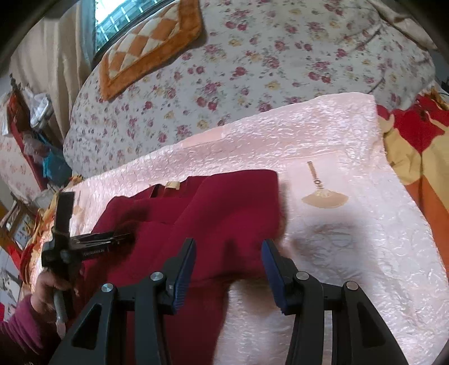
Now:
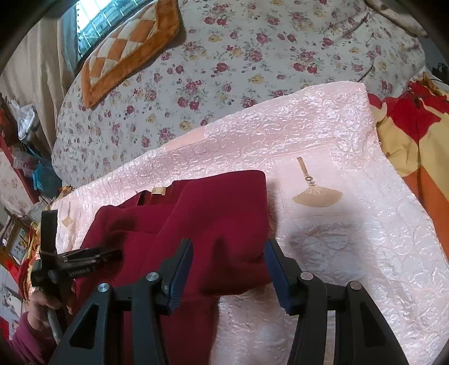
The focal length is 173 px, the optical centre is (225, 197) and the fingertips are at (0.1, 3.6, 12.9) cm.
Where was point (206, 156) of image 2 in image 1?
[221, 155]
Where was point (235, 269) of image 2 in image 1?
[246, 260]
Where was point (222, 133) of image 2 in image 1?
[239, 134]
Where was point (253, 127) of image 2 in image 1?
[268, 130]
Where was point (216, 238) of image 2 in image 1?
[228, 231]
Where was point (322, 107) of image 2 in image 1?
[334, 116]
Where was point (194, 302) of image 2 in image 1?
[205, 288]
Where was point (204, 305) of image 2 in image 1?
[216, 291]
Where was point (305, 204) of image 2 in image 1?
[313, 204]
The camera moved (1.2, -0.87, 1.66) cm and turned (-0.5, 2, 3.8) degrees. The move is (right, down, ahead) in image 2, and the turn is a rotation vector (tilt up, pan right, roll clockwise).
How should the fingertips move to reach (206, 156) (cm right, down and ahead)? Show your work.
In image 1: (221, 155)
Lens distortion: small
Corrected for the turn = (221, 155) rotated by (0.5, -2, -3.8) degrees = (212, 154)
Parallax in x = 212 - 206 = 6 px, too small to triangulate
Estimated depth ≈ 31.9 cm
Right of the camera ≈ -3.7 cm
Down from the camera ≈ -7.8 cm
From the fingertips = (right, down, depth) - fingertips = (-3.7, -7.8, 31.9) - (0.1, 3.6, 12.9) = (-3.8, -11.4, 19.0) cm
Is that point where the fingertips would close? no
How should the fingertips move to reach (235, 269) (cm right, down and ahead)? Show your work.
In image 1: (246, 260)
Lens distortion: too large to triangulate
Estimated depth ≈ 14.9 cm
Right of the camera ≈ 0.8 cm
Down from the camera ≈ 6.6 cm
From the fingertips = (right, down, depth) - fingertips = (0.8, 6.6, 14.9) - (0.1, 3.6, 12.9) = (0.7, 3.0, 2.0) cm
Is that point where the fingertips would close? no
